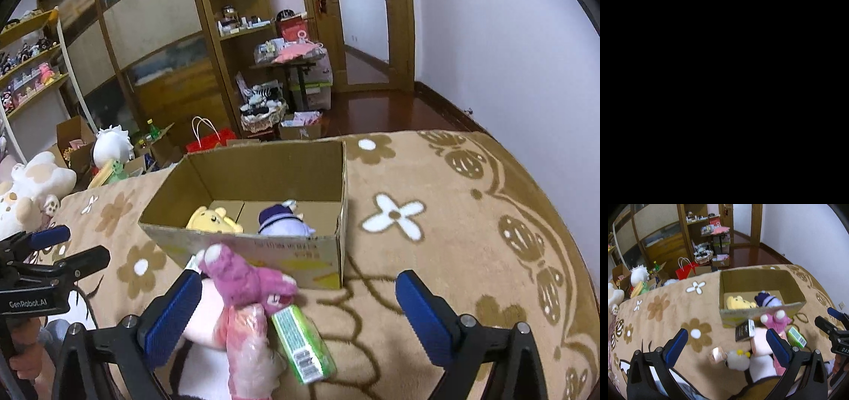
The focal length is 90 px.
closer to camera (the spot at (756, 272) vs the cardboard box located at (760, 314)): the cardboard box located at (760, 314)
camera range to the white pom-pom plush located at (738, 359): 7.4 inches
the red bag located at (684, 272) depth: 30.1 inches
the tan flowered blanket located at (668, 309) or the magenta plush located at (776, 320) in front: the magenta plush
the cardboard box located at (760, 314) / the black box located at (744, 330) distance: 2.3 inches
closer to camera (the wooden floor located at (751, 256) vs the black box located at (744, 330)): the black box
